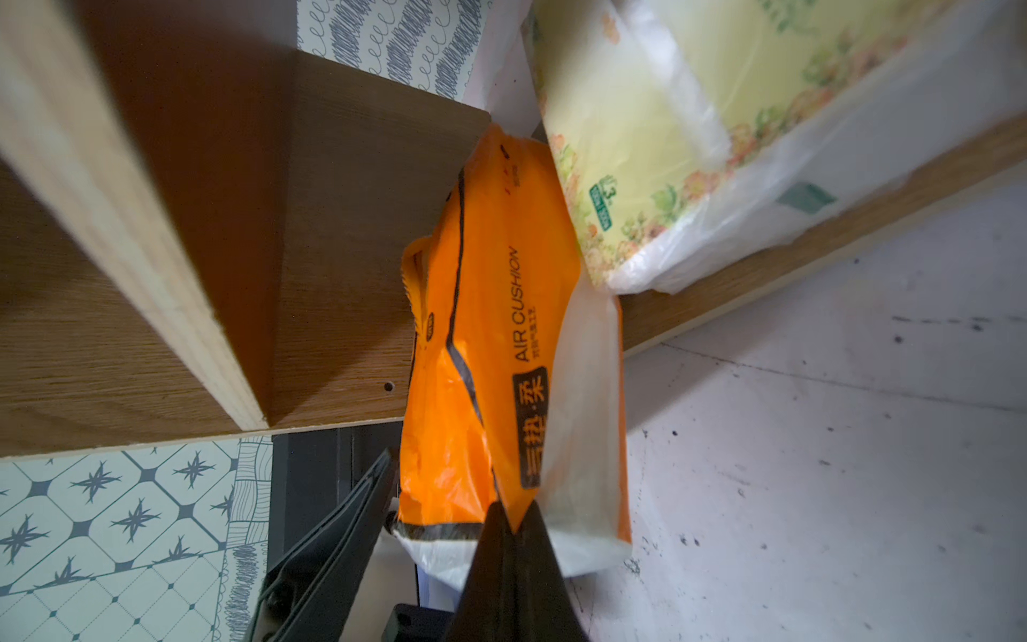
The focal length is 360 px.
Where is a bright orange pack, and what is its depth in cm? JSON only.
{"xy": [515, 402], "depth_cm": 9.3}
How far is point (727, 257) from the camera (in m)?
0.108
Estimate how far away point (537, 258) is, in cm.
11.6
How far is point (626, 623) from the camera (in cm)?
18.3
